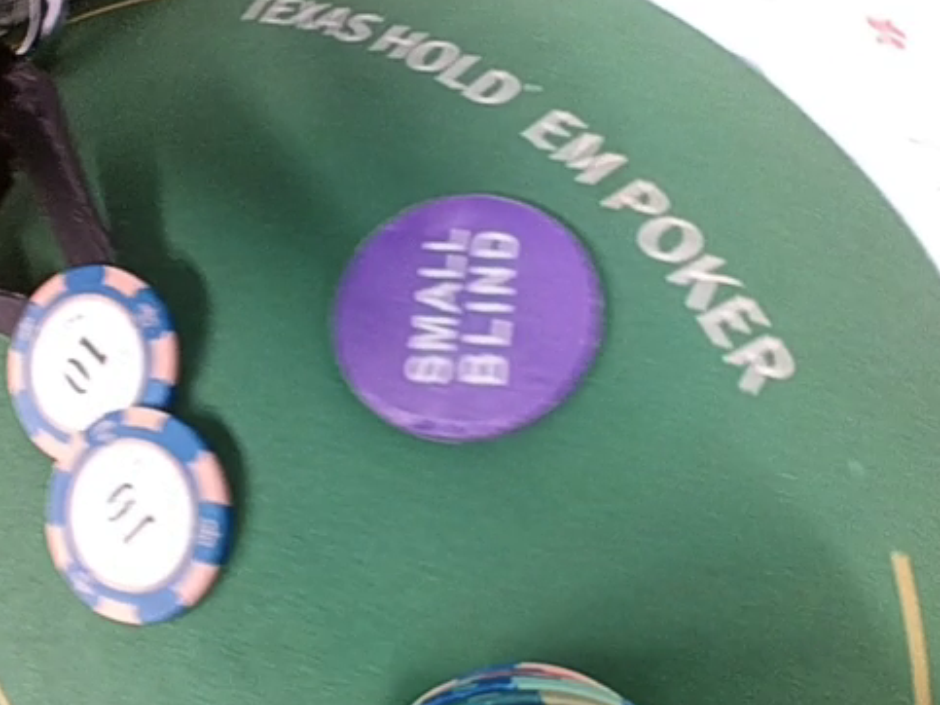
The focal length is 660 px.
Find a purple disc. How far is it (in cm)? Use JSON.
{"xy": [468, 302], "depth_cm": 11.4}
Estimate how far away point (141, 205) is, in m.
0.132
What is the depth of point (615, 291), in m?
0.117
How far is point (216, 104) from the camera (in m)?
0.139
